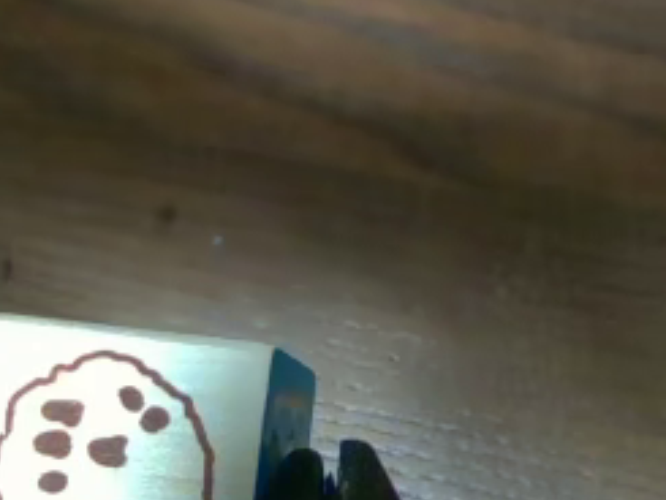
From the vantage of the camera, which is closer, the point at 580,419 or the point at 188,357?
the point at 188,357

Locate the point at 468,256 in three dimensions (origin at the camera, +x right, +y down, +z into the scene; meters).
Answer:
(0.027, 0.001, 0.177)

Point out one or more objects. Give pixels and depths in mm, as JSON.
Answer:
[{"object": "white tree block", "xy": [96, 487], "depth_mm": 82}]

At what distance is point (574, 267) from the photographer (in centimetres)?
17.4

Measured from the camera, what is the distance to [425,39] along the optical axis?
18.2 centimetres

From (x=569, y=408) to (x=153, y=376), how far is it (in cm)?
11.0

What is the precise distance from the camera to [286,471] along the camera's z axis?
0.086 m

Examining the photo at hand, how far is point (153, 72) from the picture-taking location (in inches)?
7.47

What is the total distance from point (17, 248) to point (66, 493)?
0.119 meters

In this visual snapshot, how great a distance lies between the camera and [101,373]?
8.4cm

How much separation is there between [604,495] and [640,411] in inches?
0.68

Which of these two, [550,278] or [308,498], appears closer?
[308,498]

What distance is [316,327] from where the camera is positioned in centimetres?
18.0

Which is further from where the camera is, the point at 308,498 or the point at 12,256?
the point at 12,256

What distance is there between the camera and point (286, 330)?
0.181 m

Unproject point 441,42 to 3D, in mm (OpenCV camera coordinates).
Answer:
(22, -43, 181)

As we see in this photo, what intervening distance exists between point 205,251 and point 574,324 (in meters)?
0.076

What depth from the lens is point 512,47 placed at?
0.180 meters
